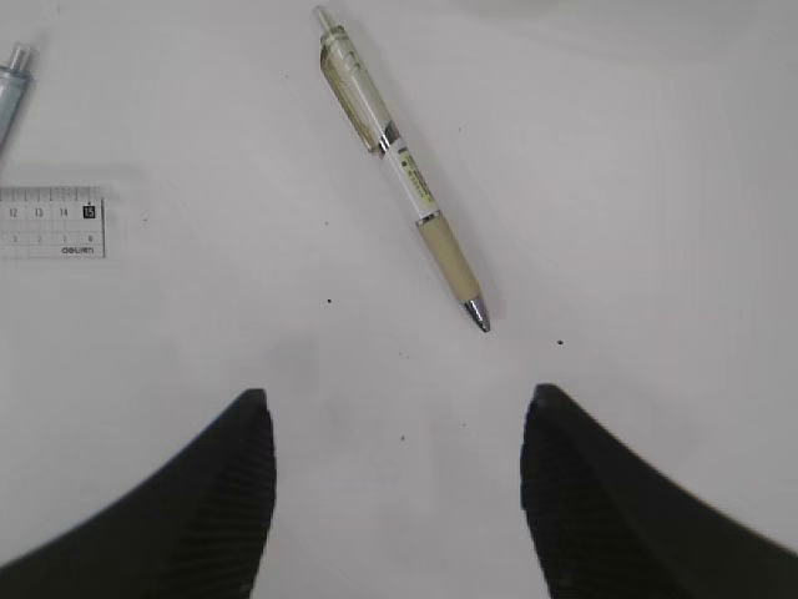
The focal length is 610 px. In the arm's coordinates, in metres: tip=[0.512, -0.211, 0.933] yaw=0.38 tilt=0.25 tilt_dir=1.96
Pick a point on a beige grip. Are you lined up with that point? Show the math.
Beige grip: pixel (437, 231)
Going straight down, the gripper lands at: (390, 277)
Gap right in the picture ≈ 0.019 m
Gap up in the picture ≈ 0.020 m
Picture right, in the arm's axes = (cos(yaw), sin(yaw)) = (cos(0.38), sin(0.38)) = (0.929, 0.371)
Picture up, in the arm's axes = (-sin(yaw), cos(yaw)) = (-0.371, 0.929)
Move = gap right × picture right + gap up × picture up = 0.019 × (0.929, 0.371) + 0.020 × (-0.371, 0.929) = (0.010, 0.026) m
Target = tip + move = (0.512, -0.211) + (0.010, 0.026) = (0.522, -0.185) m
Length of the move = √(0.010² + 0.026²) = 0.028 m
Lined up (within 0.02 m)? 0.028 ≥ 0.02, so no
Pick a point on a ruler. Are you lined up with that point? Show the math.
Ruler: pixel (45, 221)
Going straight down, the gripper lands at: (390, 277)
Gap right in the picture ≈ -0.142 m
Gap up in the picture ≈ 0.024 m
Picture right, in the arm's axes = (cos(yaw), sin(yaw)) = (cos(0.38), sin(0.38)) = (0.929, 0.371)
Picture up, in the arm's axes = (-sin(yaw), cos(yaw)) = (-0.371, 0.929)
Move = gap right × picture right + gap up × picture up = -0.142 × (0.929, 0.371) + 0.024 × (-0.371, 0.929) = (-0.141, -0.030) m
Target = tip + move = (0.512, -0.211) + (-0.141, -0.030) = (0.371, -0.241) m
Length of the move = √((-0.141)² + (-0.030)²) = 0.144 m
Lined up (within 0.02 m)? 0.144 ≥ 0.02, so no
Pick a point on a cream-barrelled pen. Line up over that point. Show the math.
Cream-barrelled pen: pixel (347, 75)
Going straight down, the gripper lands at: (390, 277)
Gap right in the picture ≈ -0.017 m
Gap up in the picture ≈ 0.082 m
Picture right, in the arm's axes = (cos(yaw), sin(yaw)) = (cos(0.38), sin(0.38)) = (0.929, 0.371)
Picture up, in the arm's axes = (-sin(yaw), cos(yaw)) = (-0.371, 0.929)
Move = gap right × picture right + gap up × picture up = -0.017 × (0.929, 0.371) + 0.082 × (-0.371, 0.929) = (-0.046, 0.070) m
Target = tip + move = (0.512, -0.211) + (-0.046, 0.070) = (0.466, -0.141) m
Length of the move = √((-0.046)² + 0.070²) = 0.084 m
Lined up to begin with (within 0.02 m)? 0.084 ≥ 0.02, so no
